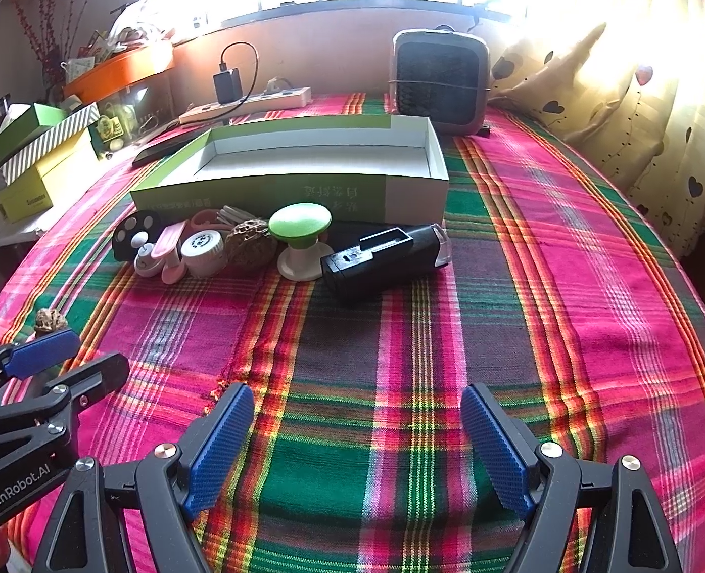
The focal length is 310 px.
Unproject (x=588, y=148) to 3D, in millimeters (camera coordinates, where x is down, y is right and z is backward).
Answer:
(-309, 507, -481)

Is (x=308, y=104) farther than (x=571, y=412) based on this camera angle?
Yes

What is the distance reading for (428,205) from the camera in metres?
0.185

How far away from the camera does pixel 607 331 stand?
130 millimetres

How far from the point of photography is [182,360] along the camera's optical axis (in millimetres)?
134

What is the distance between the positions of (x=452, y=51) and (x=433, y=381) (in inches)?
13.31

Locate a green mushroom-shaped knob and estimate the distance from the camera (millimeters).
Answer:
[300, 223], 154 millimeters

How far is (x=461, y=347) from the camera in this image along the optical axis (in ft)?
0.441

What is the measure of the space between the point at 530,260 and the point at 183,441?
20.0 cm

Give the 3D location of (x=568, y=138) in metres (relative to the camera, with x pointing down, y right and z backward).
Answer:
(-0.291, 0.410, -0.442)

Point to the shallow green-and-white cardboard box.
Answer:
(408, 193)

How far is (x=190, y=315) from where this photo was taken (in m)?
0.154

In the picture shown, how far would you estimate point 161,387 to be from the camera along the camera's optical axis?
123 mm

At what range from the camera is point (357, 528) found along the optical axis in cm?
8.3

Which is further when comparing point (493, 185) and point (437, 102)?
point (437, 102)

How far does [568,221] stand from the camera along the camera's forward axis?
0.206m

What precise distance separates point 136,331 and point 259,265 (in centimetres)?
8.4

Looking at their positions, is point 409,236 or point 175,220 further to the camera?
point 175,220

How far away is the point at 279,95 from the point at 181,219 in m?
0.374
